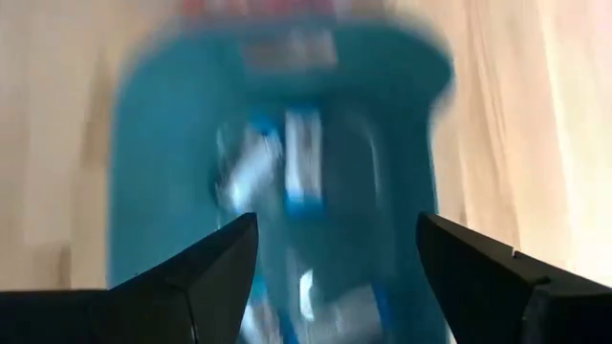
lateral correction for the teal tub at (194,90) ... Left.
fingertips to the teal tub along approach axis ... 12 cm.
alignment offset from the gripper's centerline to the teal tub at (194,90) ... Left: 9 cm; up: 3 cm.
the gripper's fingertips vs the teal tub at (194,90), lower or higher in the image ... Lower.
